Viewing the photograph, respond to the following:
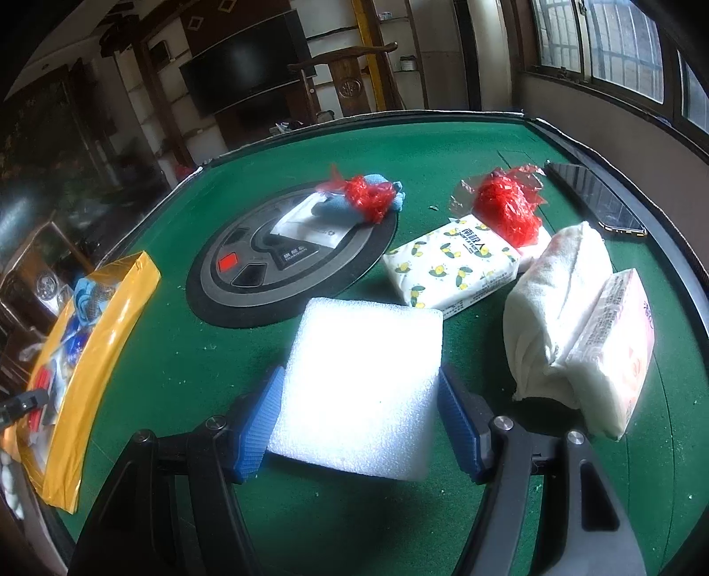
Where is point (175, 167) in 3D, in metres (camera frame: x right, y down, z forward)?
(-2.007, -1.478, 2.272)

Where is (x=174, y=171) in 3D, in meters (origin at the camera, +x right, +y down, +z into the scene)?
(-2.037, -1.447, 2.306)

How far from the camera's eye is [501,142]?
0.345 metres

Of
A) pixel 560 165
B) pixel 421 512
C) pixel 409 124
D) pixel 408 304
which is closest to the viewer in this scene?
pixel 421 512

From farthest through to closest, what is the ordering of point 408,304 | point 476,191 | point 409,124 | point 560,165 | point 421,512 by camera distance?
point 409,124 → point 560,165 → point 476,191 → point 408,304 → point 421,512

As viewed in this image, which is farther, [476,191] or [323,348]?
[476,191]

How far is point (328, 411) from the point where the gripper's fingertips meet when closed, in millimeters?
27

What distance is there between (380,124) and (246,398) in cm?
57.8

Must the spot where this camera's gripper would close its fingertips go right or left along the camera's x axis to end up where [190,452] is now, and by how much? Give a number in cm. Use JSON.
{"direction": "left", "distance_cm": 4.9}

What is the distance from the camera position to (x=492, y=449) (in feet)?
0.211

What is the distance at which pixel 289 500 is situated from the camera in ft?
0.351

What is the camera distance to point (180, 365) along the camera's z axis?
0.588ft

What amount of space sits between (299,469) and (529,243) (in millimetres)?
193

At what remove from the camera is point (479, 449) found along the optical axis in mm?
64

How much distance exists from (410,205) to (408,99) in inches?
83.86

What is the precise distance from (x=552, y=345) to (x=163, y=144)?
3.516 metres

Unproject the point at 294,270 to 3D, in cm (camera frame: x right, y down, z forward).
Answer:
(-5.0, -2.4, 21.9)

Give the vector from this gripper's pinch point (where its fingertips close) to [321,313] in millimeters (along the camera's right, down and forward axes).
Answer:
(-18, -30, 4)

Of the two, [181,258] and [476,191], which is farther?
[181,258]

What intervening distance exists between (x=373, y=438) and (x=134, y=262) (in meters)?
0.338

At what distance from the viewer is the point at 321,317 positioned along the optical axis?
0.434 feet

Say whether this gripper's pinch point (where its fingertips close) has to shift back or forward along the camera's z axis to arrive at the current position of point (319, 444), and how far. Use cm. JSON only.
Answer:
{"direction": "back", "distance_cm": 2.7}

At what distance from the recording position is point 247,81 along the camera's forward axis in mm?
1656

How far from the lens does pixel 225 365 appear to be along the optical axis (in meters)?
0.171

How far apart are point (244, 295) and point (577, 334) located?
22.8 centimetres

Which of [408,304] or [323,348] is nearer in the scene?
[323,348]

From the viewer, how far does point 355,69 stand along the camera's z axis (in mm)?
817
